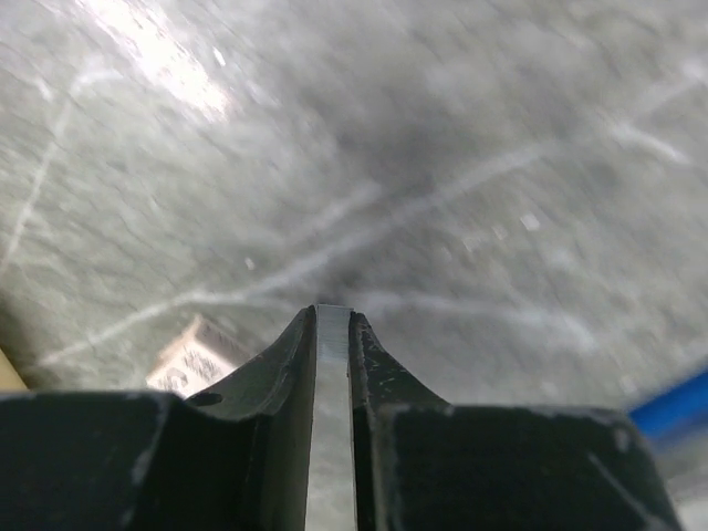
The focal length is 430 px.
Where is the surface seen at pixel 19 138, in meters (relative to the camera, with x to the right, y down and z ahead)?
(-0.096, -0.037, 0.123)

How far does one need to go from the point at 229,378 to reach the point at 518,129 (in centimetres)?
10.4

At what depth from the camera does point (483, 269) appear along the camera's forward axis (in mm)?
153

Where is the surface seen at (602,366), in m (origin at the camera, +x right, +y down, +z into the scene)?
(0.105, 0.042, 0.181)

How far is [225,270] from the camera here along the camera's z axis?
149 mm

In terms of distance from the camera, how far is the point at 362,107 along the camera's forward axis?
12.2 centimetres

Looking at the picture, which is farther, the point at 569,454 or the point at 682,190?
the point at 682,190

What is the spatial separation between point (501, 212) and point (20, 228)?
156mm

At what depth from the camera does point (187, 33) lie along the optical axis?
0.362ft

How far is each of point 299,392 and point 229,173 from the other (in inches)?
2.89

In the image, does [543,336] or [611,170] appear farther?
[543,336]

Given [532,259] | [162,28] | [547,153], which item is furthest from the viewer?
[532,259]

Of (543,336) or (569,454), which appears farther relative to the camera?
(543,336)

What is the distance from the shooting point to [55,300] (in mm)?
154

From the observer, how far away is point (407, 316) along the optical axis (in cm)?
16.3

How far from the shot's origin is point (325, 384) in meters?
0.182

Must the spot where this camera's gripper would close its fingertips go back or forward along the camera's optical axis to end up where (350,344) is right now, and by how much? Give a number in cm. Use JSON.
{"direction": "back", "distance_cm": 3.4}

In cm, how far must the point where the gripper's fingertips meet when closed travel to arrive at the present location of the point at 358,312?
0.9

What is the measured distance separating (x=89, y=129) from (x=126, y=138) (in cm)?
1.0

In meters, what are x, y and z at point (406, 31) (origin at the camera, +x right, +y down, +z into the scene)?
(0.014, -0.062, 0.112)

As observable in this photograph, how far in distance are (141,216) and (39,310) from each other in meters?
0.060

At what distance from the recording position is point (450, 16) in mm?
110

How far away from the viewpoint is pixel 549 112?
124 millimetres

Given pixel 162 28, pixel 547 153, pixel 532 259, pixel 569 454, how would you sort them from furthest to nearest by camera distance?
pixel 532 259
pixel 547 153
pixel 162 28
pixel 569 454

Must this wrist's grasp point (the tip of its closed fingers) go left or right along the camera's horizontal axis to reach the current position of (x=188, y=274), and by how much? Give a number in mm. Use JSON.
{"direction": "left", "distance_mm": 51}

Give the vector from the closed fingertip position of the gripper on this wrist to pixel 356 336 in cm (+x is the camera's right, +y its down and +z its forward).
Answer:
(0.7, 0.0, -3.5)

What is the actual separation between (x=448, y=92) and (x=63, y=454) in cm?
11.9
